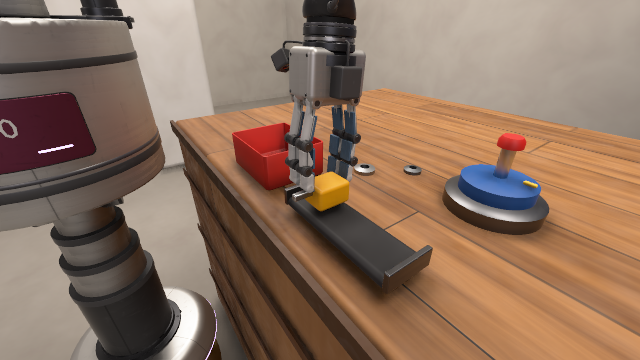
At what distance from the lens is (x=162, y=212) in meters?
1.93

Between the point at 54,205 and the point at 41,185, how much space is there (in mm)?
34

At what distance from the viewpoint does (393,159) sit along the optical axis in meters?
0.64

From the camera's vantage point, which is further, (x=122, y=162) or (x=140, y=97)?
(x=140, y=97)

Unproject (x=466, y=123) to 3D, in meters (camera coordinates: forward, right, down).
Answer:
(0.888, 0.464, -0.179)

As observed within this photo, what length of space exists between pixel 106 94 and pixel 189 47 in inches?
85.34

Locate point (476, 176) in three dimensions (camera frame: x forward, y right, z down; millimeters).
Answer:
(445, 248, -6)

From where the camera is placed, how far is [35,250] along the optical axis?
1.60m

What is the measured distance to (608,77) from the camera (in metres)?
1.85

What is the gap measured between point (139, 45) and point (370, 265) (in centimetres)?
246.1

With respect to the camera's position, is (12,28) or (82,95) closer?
(12,28)

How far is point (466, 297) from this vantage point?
31.3 cm

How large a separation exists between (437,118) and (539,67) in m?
1.86

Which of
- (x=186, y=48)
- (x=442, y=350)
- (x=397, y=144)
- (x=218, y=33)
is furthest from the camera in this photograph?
(x=218, y=33)

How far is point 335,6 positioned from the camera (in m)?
0.29

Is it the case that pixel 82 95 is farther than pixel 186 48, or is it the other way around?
pixel 186 48

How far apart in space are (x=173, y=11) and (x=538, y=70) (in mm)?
2792

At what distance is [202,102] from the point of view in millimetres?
2453

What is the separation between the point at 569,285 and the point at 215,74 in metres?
4.82

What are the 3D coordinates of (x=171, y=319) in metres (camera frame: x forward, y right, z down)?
(0.760, -0.403, 0.378)

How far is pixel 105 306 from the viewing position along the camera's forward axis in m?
0.60

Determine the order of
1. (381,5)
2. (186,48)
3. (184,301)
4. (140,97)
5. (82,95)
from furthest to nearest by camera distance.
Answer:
(381,5)
(186,48)
(184,301)
(140,97)
(82,95)

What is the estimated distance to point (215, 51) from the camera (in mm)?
4250
